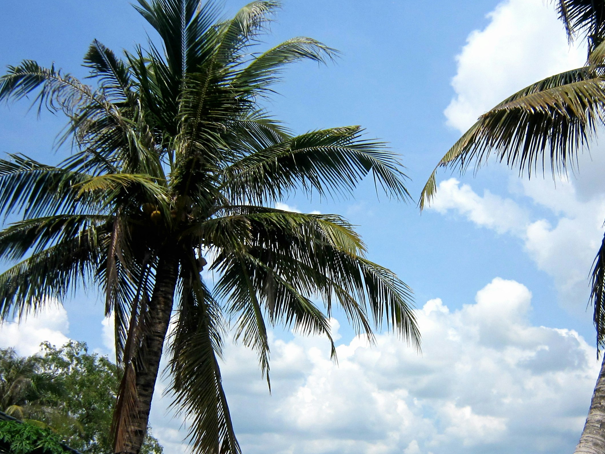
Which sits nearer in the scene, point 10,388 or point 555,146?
point 555,146

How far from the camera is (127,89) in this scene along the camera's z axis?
1016cm

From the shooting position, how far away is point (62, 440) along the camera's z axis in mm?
18733

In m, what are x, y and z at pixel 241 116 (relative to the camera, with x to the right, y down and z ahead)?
(-0.80, -1.48, 9.73)

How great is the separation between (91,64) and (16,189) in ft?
6.91

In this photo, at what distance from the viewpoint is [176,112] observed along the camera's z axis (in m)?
9.52

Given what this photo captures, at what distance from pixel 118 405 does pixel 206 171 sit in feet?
10.2

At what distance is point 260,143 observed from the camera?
31.9 ft

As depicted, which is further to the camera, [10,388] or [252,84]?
[10,388]

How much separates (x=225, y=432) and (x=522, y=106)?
5.77 metres

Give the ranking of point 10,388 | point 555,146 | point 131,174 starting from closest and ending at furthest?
1. point 555,146
2. point 131,174
3. point 10,388

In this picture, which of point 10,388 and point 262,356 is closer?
point 262,356

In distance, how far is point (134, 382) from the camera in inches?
320

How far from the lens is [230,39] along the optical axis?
32.2 ft

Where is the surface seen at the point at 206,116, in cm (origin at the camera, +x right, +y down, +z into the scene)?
(-123, -142, 943)

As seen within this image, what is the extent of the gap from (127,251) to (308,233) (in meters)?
2.26

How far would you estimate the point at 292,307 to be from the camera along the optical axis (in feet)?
32.4

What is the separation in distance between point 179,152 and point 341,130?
2.14 m

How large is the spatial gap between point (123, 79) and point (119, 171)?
1.54 meters

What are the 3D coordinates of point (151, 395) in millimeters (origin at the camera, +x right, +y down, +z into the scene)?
(-1818, 2054, 8463)

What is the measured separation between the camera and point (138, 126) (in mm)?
9434

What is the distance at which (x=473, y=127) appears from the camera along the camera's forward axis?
5901 mm

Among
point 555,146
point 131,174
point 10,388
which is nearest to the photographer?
point 555,146
